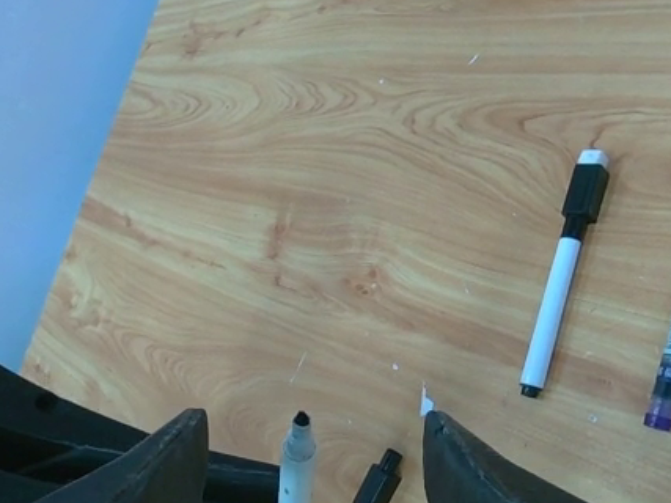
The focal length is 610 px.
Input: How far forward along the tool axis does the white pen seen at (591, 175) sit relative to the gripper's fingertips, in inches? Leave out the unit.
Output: 5.6
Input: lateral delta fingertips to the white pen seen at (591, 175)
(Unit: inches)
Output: right 4.9
